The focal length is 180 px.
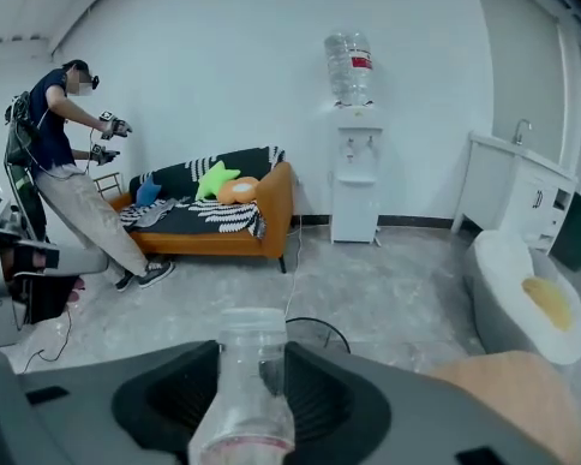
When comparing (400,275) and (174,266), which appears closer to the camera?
(400,275)

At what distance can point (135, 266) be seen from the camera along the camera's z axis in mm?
890

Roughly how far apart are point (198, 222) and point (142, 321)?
0.64 metres

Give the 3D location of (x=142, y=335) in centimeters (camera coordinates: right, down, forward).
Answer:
(-73.2, 51.5, 62.8)

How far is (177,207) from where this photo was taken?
1070mm

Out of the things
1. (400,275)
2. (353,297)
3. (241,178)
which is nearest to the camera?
(353,297)

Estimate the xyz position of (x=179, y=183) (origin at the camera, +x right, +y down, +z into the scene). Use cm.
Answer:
(-90.9, -43.9, 132.8)

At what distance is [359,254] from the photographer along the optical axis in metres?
1.17

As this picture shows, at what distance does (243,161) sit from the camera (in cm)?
124.6

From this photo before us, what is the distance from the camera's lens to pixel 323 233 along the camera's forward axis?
140.7 cm

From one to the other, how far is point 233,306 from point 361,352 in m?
0.62

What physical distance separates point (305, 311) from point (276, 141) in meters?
1.11

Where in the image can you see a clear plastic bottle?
(239, 437)

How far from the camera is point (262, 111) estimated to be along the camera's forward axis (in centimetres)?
113.3

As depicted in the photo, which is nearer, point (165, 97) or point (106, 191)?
point (165, 97)

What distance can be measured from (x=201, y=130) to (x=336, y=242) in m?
1.31

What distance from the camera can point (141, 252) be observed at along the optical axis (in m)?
0.94

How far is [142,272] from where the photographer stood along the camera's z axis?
0.94 metres
